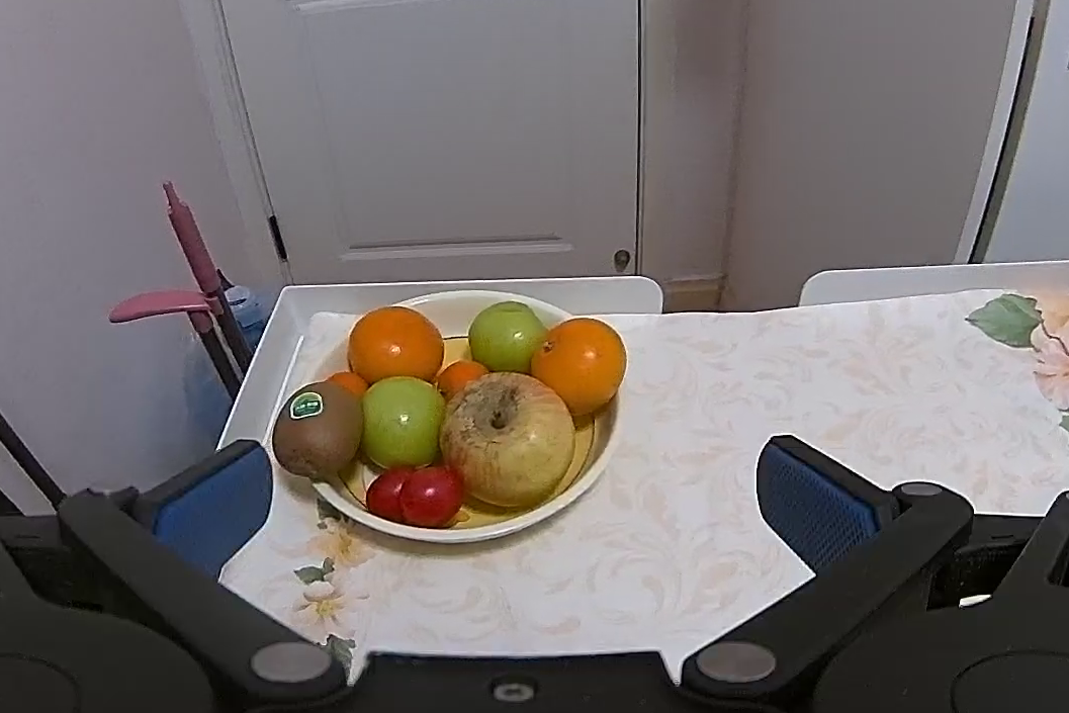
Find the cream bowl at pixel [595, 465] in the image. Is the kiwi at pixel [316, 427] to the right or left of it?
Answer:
Left
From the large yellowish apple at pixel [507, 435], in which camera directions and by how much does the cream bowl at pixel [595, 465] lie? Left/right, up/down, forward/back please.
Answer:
4.7 cm right, 2.1 cm down, 1.6 cm forward
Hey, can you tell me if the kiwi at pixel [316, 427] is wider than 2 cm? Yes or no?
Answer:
Yes
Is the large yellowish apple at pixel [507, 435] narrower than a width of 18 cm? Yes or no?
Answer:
Yes
